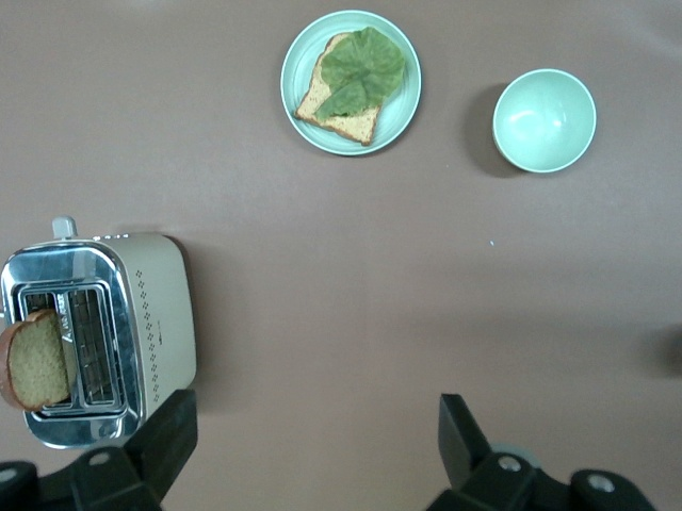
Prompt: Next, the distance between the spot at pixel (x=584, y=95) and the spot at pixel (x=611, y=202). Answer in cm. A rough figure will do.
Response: Around 16 centimetres.

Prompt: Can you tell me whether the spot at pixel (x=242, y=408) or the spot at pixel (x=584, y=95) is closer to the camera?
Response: The spot at pixel (x=584, y=95), by the look of it.

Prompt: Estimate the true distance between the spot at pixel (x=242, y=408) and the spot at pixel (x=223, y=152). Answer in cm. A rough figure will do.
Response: About 40 centimetres.

